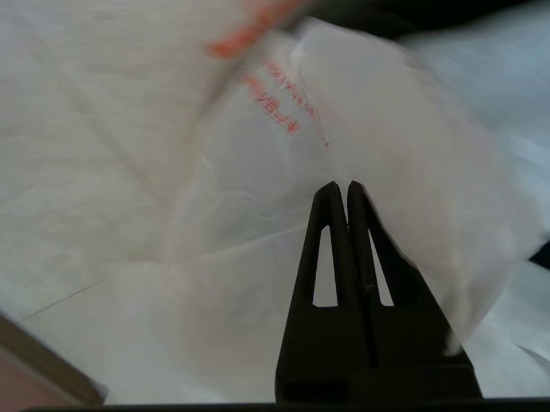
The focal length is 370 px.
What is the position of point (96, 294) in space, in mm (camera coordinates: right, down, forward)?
(-254, 128, 555)

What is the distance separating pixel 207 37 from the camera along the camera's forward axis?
0.400m

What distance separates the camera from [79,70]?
1.374 feet

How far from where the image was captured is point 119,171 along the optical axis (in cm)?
47.1

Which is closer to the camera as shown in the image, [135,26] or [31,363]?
[135,26]

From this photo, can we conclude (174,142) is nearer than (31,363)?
Yes

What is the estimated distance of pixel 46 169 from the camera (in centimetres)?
47.1

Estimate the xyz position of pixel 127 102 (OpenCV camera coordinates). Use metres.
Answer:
(-0.163, -0.116, 0.433)

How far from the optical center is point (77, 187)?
0.481 m

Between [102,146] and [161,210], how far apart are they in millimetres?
101

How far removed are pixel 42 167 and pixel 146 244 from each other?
0.494 feet

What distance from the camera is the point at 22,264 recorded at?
0.534m

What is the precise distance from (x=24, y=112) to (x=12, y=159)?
0.064 metres

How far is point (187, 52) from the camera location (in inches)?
16.03

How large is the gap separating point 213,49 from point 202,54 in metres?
0.014

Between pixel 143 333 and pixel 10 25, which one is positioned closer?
pixel 10 25

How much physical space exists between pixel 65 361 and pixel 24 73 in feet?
1.443

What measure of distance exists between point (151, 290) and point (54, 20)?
34.4 cm

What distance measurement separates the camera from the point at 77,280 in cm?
54.5

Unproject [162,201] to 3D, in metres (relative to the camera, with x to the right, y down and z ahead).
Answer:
(-0.141, -0.006, 0.488)

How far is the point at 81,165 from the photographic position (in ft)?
1.536
